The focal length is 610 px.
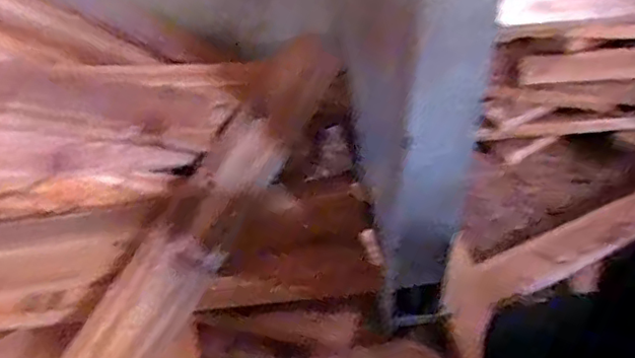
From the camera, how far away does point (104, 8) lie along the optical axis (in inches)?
29.60

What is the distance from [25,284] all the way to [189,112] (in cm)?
24.1

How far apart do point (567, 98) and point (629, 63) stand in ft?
0.337

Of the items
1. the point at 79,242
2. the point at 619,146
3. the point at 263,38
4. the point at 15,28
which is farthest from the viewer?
the point at 619,146

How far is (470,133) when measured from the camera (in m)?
1.021

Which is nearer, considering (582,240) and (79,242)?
(79,242)

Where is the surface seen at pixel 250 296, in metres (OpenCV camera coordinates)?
(-0.068, 0.117, 0.603)

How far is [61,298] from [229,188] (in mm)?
198

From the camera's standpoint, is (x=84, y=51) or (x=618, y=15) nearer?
(x=84, y=51)

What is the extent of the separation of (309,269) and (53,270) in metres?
0.259

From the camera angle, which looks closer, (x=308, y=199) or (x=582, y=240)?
(x=308, y=199)

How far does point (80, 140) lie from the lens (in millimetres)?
590

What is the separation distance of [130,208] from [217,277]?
4.31 inches

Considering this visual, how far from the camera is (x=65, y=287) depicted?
54.7cm

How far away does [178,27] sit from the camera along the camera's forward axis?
78.6 centimetres

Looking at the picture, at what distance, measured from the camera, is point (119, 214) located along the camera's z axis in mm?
585

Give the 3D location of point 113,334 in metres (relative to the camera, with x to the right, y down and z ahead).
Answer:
(-0.175, 0.132, 0.505)

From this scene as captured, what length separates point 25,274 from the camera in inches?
21.22

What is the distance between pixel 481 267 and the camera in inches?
31.38

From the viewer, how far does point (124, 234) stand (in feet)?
1.904

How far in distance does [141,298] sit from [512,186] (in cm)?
66.1

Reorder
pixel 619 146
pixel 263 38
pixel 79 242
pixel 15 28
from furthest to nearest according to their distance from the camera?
1. pixel 619 146
2. pixel 263 38
3. pixel 15 28
4. pixel 79 242

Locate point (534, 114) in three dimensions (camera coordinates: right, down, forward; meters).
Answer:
(0.338, -0.100, 1.006)
